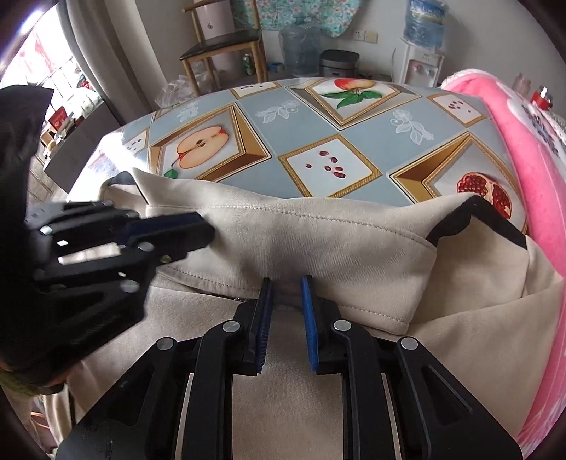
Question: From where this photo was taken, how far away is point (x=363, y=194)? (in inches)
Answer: Approximately 6.3 in.

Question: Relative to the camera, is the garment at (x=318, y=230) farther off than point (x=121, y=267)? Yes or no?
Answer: Yes.

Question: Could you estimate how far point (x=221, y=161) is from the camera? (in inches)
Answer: Approximately 7.9 in.

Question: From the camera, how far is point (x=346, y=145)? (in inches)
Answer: Approximately 7.4 in.

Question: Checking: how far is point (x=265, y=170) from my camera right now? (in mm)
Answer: Approximately 188 mm.

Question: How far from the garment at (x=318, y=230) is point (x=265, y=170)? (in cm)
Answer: Approximately 9.9 cm.

